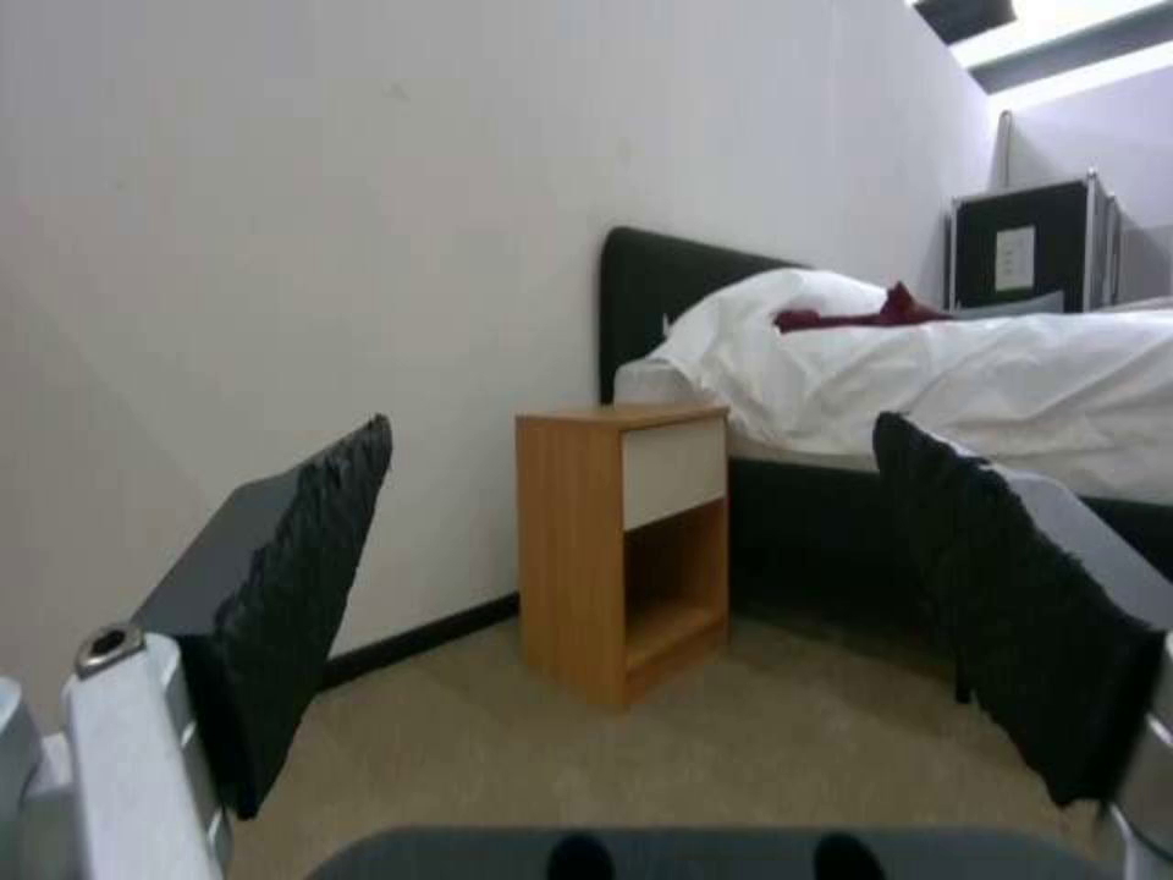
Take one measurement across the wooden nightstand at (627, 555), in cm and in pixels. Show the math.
Physical span: about 48.3 cm
Opposite edges: (519, 557), (727, 554)
Apparent span = sqrt((727 - 519)^2 + (557 - 554)^2) = 208 px
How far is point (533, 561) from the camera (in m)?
1.30
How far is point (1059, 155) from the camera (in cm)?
450.3
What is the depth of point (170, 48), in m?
1.03
